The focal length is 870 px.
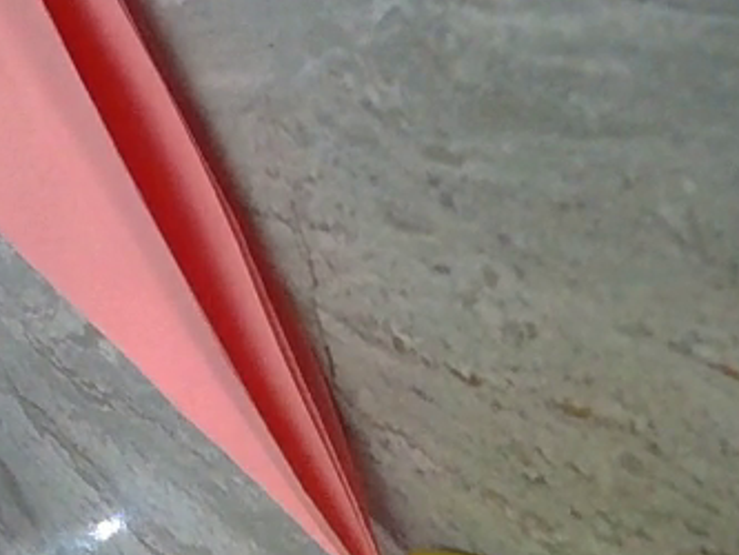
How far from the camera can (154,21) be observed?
9.0cm

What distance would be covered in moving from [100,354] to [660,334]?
96 millimetres

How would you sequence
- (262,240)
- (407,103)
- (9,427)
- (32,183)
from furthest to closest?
(9,427) → (32,183) → (262,240) → (407,103)

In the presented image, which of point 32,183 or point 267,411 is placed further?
point 32,183

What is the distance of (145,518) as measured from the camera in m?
0.151

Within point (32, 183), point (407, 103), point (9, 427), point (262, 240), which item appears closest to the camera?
point (407, 103)

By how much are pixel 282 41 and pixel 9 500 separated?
7.01 inches

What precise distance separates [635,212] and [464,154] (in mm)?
14

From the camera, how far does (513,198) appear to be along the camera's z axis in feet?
0.225

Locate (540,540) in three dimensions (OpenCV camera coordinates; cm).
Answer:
(1.6, 2.5, 8.3)

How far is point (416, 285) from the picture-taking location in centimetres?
8.0

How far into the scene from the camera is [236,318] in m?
0.098

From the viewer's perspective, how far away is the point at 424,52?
68 mm

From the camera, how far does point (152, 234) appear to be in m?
0.104

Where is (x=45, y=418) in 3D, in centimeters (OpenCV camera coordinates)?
(-6.5, 2.8, 16.8)

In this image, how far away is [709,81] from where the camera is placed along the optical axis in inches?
2.16

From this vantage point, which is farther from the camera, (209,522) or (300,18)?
(209,522)

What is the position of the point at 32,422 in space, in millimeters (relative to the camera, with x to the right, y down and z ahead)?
(-70, 30, 175)

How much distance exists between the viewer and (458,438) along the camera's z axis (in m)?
0.085

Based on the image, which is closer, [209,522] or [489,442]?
[489,442]

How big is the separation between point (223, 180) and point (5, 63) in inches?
1.67

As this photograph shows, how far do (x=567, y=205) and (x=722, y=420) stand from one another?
0.062 feet

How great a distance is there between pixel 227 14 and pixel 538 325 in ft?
0.135
